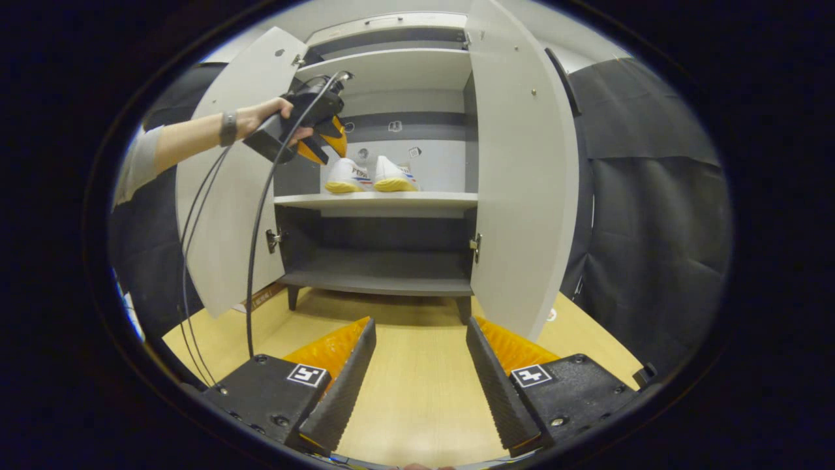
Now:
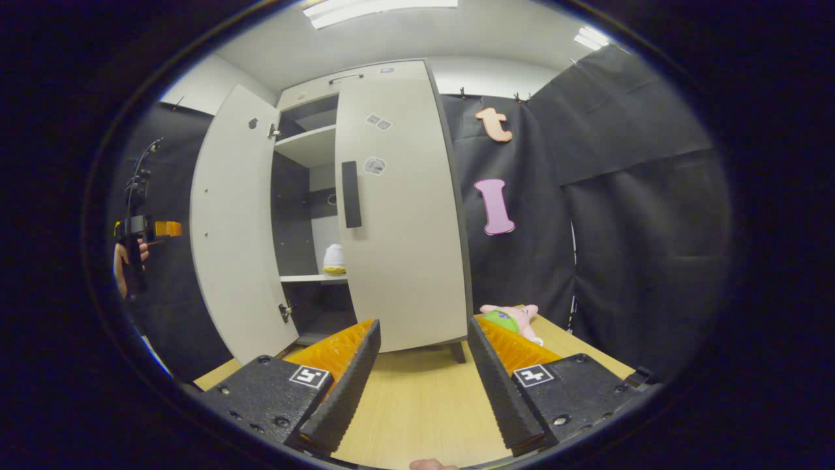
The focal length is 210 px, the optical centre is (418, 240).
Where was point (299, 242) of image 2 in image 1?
[304, 163]
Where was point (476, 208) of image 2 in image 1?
hidden
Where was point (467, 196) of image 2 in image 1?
hidden
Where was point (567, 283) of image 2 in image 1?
[579, 259]
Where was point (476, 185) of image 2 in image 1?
hidden
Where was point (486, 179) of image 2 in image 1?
hidden
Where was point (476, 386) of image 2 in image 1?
hidden
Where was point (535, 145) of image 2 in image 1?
hidden
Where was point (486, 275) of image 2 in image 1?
hidden
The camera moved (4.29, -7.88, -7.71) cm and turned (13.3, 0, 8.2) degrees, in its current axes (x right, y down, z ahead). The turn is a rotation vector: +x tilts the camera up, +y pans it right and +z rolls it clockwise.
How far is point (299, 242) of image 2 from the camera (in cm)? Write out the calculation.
In image 1: (304, 163)
Lens distortion: too large to triangulate
Depth ≈ 65.8 cm
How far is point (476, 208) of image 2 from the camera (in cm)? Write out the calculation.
In image 1: hidden, so can't triangulate
Depth ≈ 95.3 cm
